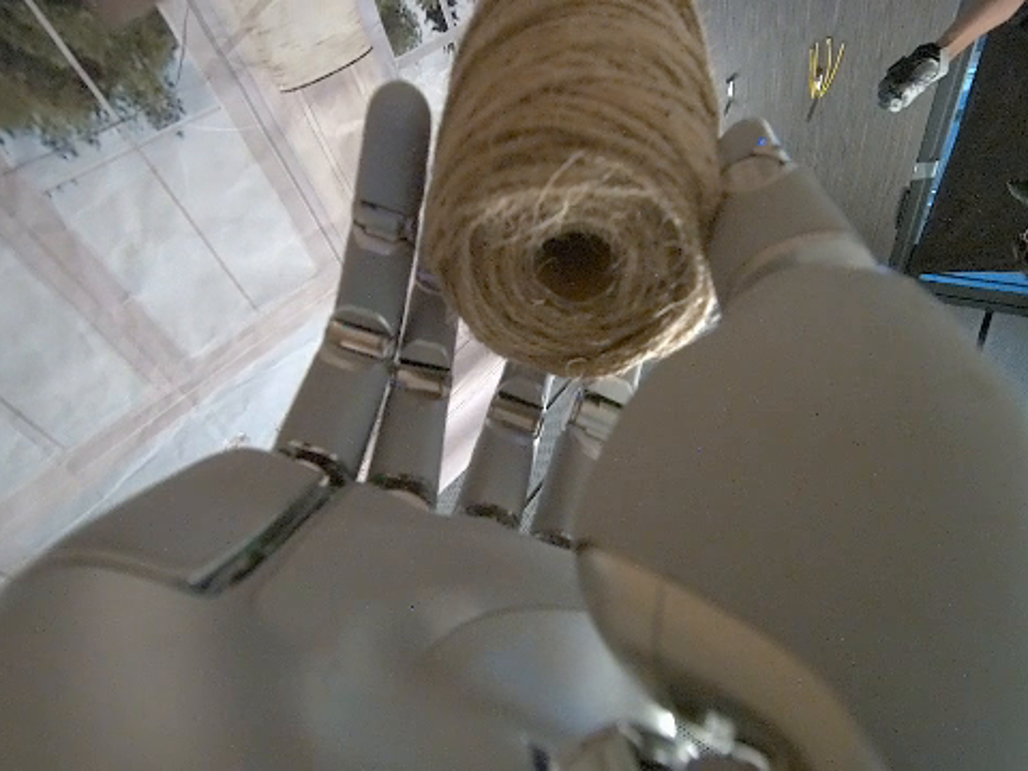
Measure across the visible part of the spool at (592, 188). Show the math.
Actual size ~ 5.4 cm
Edge pixels: (431, 188), (718, 188)
Apparent size = 718 - 431 = 287 px
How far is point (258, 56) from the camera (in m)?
0.434
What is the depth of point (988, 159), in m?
1.405
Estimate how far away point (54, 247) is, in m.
0.376
